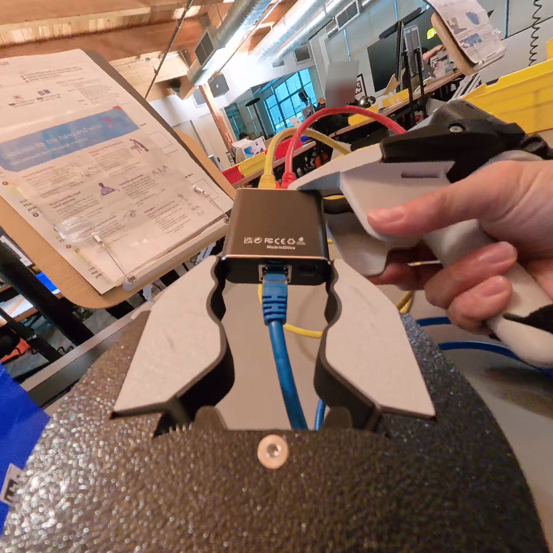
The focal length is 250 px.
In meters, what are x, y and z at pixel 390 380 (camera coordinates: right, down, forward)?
(0.031, 0.028, 0.066)

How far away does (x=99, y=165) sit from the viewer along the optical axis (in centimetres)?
41.6

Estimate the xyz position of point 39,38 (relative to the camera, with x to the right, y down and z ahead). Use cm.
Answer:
(-346.4, -347.7, 370.2)

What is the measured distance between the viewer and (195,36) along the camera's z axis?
16.279 feet

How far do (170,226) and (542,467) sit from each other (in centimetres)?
47.6

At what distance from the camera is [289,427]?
19.4cm

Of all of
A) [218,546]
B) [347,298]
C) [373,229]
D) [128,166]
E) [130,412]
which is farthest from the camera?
[128,166]

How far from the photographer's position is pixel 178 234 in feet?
1.398

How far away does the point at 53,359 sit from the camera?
156.0cm

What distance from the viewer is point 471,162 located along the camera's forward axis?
0.139m

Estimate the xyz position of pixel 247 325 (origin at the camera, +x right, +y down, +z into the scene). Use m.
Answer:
(-0.039, 0.068, 0.339)

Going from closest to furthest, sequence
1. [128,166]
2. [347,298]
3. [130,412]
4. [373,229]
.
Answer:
[130,412] < [347,298] < [373,229] < [128,166]

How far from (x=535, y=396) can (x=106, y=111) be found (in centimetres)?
66.9

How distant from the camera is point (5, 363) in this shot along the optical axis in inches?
101.80

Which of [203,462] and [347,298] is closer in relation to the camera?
[203,462]

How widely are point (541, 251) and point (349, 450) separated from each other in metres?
0.143

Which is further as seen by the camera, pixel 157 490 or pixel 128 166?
pixel 128 166

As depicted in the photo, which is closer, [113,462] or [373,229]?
[113,462]

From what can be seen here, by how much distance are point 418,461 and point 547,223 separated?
0.408 ft

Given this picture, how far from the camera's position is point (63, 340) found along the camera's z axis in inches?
100.23

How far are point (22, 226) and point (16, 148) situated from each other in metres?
0.131

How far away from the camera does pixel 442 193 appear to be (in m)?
0.117

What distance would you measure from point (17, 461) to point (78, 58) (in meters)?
0.663
